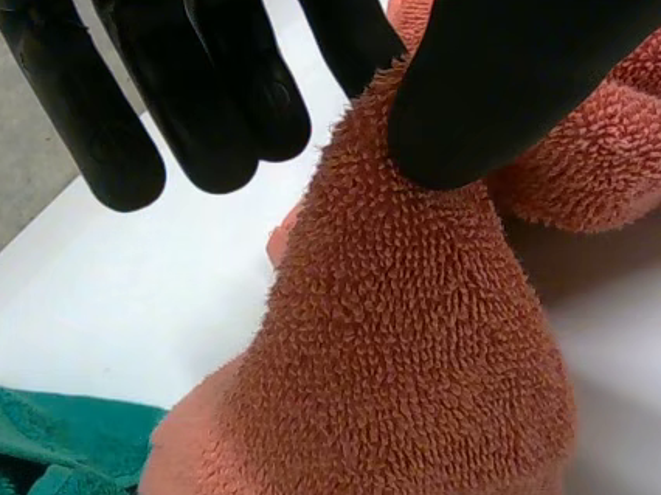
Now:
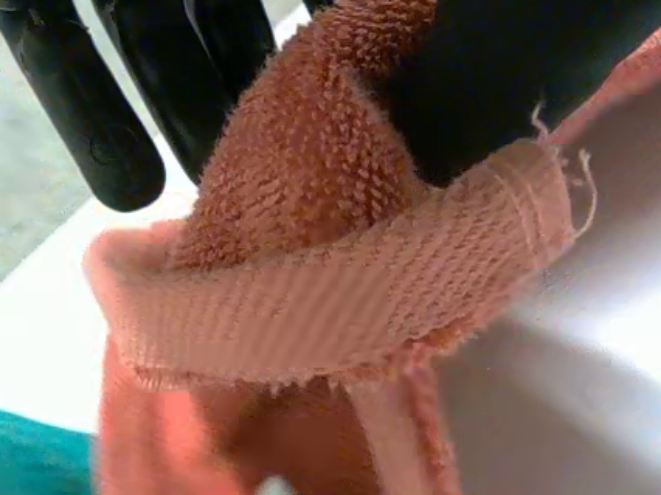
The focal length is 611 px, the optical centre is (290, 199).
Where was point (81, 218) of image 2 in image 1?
[37, 223]
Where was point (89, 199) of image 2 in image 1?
[43, 206]
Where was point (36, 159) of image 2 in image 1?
out of view
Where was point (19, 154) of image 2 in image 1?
out of view
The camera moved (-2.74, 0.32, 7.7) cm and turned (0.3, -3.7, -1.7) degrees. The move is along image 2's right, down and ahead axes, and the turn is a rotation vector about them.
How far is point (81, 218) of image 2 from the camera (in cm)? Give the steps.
Match in image 1: (37, 223)
Lens distortion: small
Corrected for the turn = (37, 223) rotated by (-0.3, 3.7, 1.7) degrees = (81, 219)
Shift in y = 219 - 218 = 1 px, too small to triangulate
Estimated depth ≈ 58.0 cm
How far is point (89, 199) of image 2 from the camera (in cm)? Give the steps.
Match in image 1: (43, 206)
Lens distortion: small
Corrected for the turn = (43, 206) rotated by (-0.3, 3.7, 1.7) degrees = (88, 202)
Shift in y = 202 - 199 = 3 px, too small to triangulate
Estimated depth ≈ 59.9 cm
